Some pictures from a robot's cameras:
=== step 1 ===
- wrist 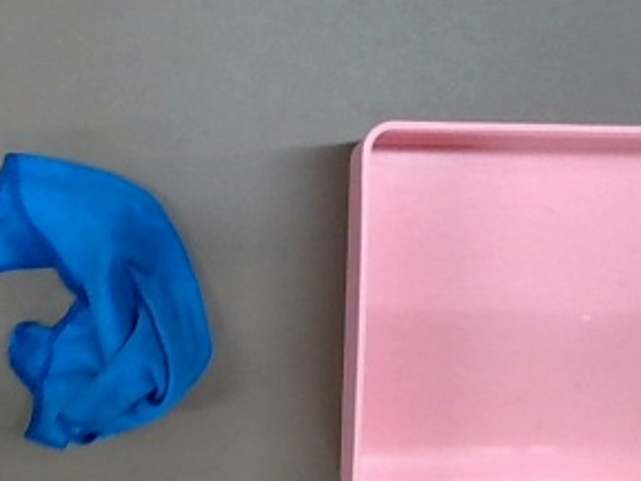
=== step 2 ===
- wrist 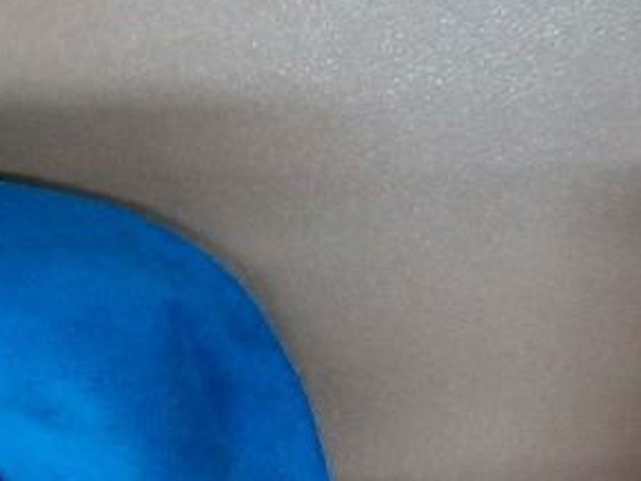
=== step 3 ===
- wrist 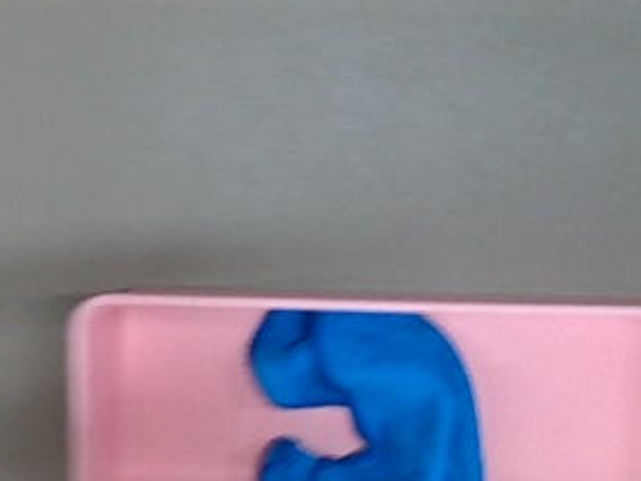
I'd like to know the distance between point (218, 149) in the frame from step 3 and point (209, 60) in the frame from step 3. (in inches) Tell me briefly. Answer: Best guess: 2 in.
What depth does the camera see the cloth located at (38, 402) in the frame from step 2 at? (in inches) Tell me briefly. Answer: 6 in or so.
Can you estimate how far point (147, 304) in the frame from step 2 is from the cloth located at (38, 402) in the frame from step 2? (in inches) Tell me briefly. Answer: About 1 in, straight-line.
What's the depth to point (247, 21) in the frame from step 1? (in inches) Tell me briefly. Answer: Looks like 20 in.
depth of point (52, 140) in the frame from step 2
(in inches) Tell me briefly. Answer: I'd estimate 6 in.
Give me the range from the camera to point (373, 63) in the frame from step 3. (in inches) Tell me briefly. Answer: Roughly 18 in.
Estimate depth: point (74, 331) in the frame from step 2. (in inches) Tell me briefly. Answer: I'd estimate 6 in.
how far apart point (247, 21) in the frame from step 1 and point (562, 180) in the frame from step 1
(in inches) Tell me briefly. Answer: Straight line: 8 in.
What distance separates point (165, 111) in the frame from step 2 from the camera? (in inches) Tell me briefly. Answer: About 6 in from the camera.
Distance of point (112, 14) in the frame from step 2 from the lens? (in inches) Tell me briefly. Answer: Roughly 6 in.
